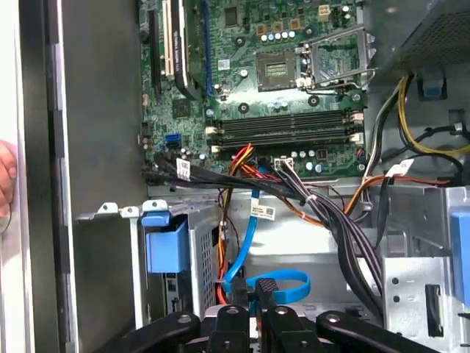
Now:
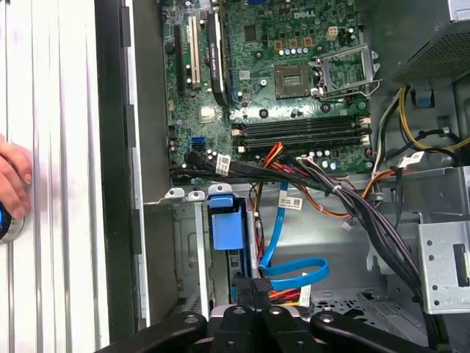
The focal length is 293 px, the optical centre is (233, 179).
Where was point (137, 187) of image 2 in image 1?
[66, 202]
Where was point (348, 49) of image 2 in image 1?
[340, 32]
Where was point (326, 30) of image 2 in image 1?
[317, 9]
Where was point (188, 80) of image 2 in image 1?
[162, 72]
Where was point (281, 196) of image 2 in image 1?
[253, 204]
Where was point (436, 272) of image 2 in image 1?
[402, 317]
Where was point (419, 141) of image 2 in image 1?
[422, 141]
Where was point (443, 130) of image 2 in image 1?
[454, 127]
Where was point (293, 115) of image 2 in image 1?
[276, 110]
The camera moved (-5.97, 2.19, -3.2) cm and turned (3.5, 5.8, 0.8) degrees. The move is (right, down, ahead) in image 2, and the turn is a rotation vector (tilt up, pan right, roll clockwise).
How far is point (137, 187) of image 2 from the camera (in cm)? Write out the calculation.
Match in image 1: (66, 202)
Lens distortion: small
Without the rotation = (66, 202) rotated by (-3.5, -5.8, -0.8) degrees = (23, 225)
Shift in x = 23 − 137 = -114 px
Pixels from centre = 23 − 233 = -210 px
Depth = (focal length × move right − pixels from centre × move ahead) / shift = (293 × (-5.97) − (-210) × (-3.2)) / (-114) = (-1749.21 − 672) / (-114) = -2421.21 / (-114) = 21.2 cm
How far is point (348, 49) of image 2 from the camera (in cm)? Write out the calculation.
Match in image 1: (340, 32)
Lens distortion: small
Without the rotation = (340, 32) rotated by (-3.5, -5.8, -0.8) degrees = (303, 57)
Shift in x = 303 − 348 = -45 px
Pixels from centre = 303 − 233 = 70 px
Depth = (focal length × move right − pixels from centre × move ahead) / shift = (293 × (-5.97) − 70 × (-3.2)) / (-45) = (-1749.21 − (-224)) / (-45) = -1525.21 / (-45) = 33.9 cm
